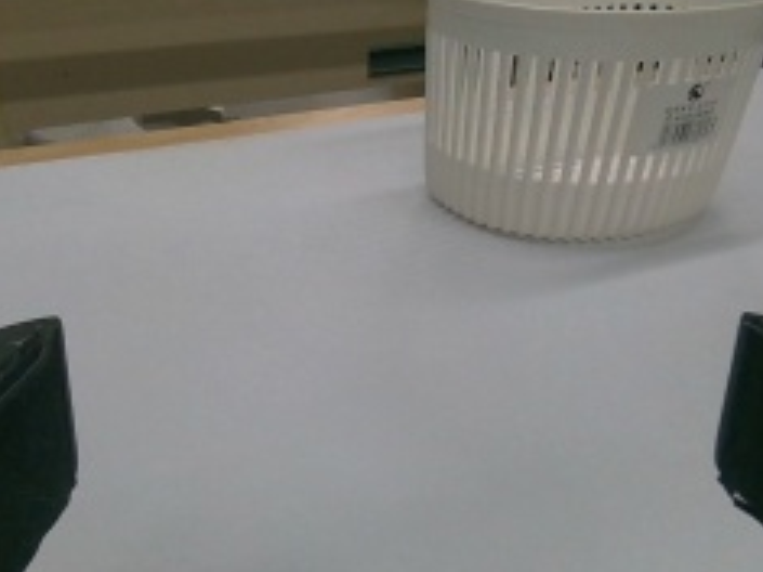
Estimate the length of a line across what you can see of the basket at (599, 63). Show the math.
True size: about 14.3 cm
Edge pixels: (431, 26), (733, 135)
Size in pixels = sqrt((733 - 431)^2 + (135 - 26)^2) = 321 px
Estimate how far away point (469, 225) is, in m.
0.338
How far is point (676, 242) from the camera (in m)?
0.324
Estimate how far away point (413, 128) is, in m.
0.462
